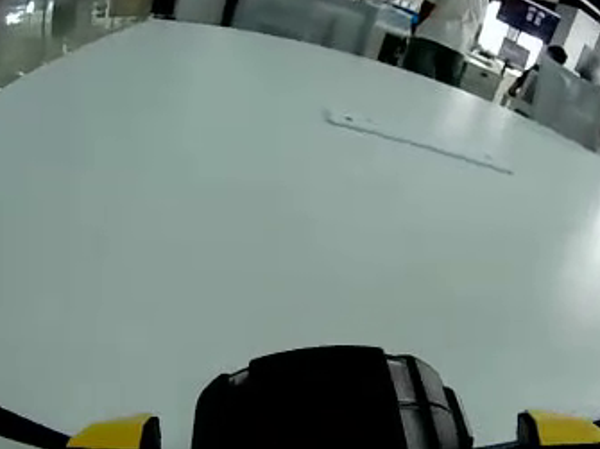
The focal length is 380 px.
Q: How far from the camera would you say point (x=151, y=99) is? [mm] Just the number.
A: 472
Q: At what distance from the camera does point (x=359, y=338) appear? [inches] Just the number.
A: 8.3
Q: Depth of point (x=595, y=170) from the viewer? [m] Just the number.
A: 0.664
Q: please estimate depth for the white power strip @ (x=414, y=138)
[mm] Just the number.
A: 509
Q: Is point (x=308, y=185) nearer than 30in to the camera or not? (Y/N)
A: Y
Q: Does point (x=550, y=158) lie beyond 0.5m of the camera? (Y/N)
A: Y
